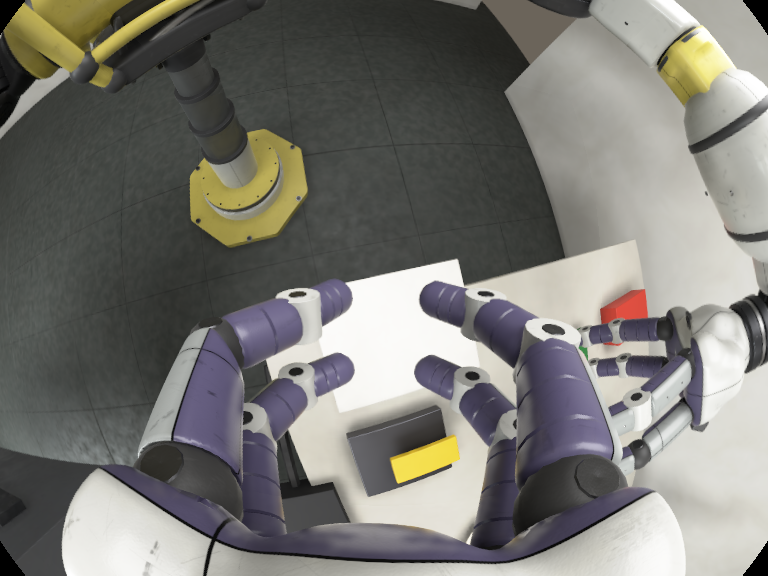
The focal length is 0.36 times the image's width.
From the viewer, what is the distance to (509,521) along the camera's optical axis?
73mm

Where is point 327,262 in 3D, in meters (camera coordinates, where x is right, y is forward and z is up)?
(-0.246, 1.186, 0.111)

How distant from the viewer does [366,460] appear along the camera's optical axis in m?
0.385

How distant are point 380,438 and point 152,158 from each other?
1655 mm

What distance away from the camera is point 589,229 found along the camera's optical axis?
1285 millimetres

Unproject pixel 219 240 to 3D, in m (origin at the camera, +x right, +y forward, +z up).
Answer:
(-0.708, 1.038, 0.205)

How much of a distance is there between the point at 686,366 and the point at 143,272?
1.655m

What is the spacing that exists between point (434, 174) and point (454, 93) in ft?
2.265

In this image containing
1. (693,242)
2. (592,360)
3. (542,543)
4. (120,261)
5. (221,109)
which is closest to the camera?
(542,543)

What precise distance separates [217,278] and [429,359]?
116.1cm

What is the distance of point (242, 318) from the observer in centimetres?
11.8

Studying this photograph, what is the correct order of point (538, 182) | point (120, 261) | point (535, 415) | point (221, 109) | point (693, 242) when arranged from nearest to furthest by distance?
point (535, 415) < point (221, 109) < point (693, 242) < point (120, 261) < point (538, 182)

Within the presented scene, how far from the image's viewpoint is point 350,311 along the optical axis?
16.71 inches

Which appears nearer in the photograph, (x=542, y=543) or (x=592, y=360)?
(x=542, y=543)

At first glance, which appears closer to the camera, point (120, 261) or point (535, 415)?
point (535, 415)

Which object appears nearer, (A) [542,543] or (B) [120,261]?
(A) [542,543]

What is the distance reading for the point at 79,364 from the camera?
811mm

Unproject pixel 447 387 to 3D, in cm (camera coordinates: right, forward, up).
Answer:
(4.3, 17.8, -6.8)

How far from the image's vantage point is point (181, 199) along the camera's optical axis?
1.039 metres

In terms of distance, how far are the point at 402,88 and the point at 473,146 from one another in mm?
551

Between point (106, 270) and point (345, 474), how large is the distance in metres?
1.505

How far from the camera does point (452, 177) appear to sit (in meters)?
1.364

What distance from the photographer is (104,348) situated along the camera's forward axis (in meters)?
0.877
